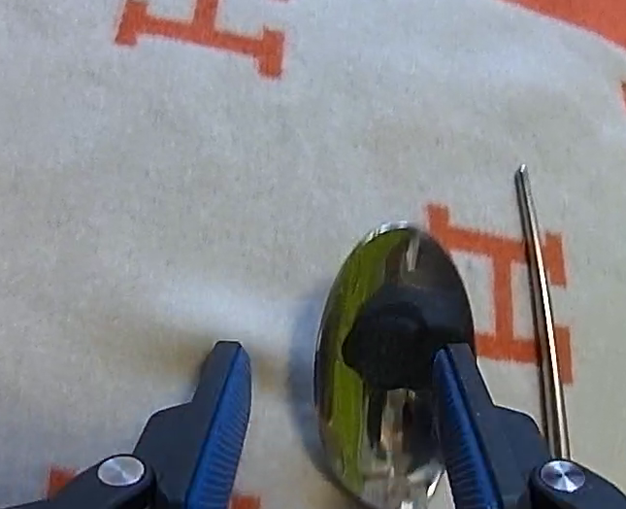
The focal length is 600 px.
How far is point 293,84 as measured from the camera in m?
0.157

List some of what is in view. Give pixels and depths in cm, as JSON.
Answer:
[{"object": "large shiny steel spoon", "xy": [394, 329], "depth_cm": 11.8}, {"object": "thin steel chopstick", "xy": [543, 301], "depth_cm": 15.9}]

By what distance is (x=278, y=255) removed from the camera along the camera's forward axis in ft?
0.465

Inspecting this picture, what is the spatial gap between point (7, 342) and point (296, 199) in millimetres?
77

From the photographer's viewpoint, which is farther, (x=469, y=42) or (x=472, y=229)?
(x=469, y=42)

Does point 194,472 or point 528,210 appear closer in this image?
point 194,472

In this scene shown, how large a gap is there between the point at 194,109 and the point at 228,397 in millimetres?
75

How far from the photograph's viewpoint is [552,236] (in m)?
0.168

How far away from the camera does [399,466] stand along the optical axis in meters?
0.123

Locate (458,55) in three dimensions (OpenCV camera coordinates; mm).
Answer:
(46, -63, 178)

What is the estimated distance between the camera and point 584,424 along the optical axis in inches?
6.01

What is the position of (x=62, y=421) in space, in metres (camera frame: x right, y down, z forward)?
(-0.053, 0.036, 0.117)

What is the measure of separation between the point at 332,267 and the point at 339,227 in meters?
0.011

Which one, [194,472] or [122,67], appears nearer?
[194,472]

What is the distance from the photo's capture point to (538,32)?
194mm

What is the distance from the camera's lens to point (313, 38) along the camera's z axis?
163 mm

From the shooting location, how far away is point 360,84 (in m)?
0.163
